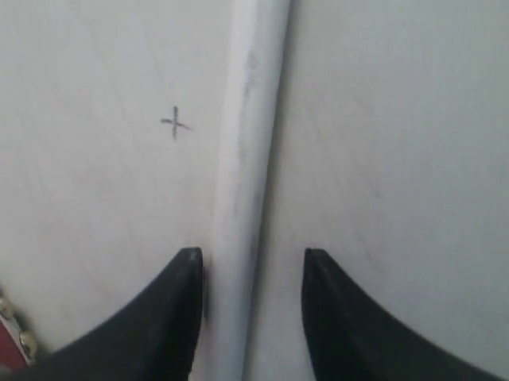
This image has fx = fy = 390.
[request] How far off is the small pencilled cross at [174, 123] from the hand's fingertips?
[reply] The fingertips are 2.1 inches from the small pencilled cross at [174, 123].
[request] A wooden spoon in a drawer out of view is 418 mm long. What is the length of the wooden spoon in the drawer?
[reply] 418 mm
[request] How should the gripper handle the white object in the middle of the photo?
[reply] Line up a finger on each side of it and close gently to avoid crushing or bending it.
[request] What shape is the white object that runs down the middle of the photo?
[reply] It is a long, thin, nearly straight rod or tube shape.
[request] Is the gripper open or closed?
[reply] Open, fingers apart
